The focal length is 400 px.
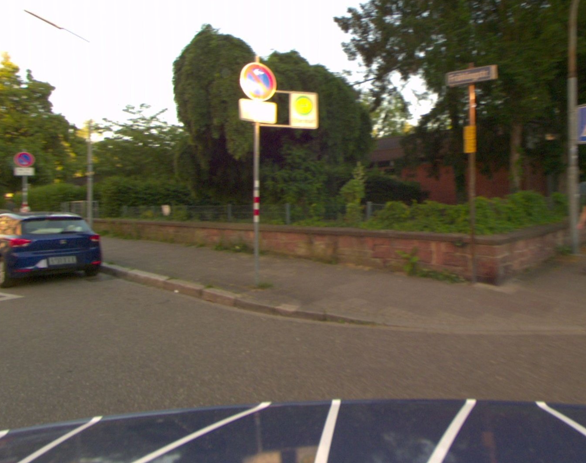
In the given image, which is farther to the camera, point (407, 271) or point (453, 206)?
point (453, 206)

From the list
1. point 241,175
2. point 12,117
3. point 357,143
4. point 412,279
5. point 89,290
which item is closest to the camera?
point 412,279

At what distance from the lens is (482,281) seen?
5940mm

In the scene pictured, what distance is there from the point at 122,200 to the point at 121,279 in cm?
998

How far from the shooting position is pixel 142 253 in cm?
1235

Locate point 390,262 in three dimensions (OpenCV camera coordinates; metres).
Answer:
(1.84, 0.56, 7.25)

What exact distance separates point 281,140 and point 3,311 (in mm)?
8027

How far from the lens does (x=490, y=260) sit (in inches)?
230

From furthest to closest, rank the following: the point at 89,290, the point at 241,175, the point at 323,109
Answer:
1. the point at 241,175
2. the point at 323,109
3. the point at 89,290

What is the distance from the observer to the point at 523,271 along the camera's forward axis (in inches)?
255

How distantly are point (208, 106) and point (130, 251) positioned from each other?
5.81m

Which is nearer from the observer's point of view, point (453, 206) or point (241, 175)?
point (241, 175)

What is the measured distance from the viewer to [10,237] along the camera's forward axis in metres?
8.33

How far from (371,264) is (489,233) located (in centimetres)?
220

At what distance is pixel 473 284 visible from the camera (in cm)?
599

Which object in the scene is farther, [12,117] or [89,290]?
[12,117]

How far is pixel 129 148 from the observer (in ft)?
64.0

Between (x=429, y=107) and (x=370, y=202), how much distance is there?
17.0ft

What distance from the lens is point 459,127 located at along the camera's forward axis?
12.5 meters

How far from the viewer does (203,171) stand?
1166 cm

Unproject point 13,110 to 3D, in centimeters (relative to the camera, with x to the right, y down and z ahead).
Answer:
(-2340, -1043, 3610)

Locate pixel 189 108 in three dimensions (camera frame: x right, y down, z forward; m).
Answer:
(-2.26, -2.77, 9.06)

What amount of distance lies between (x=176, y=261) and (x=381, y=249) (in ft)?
18.0
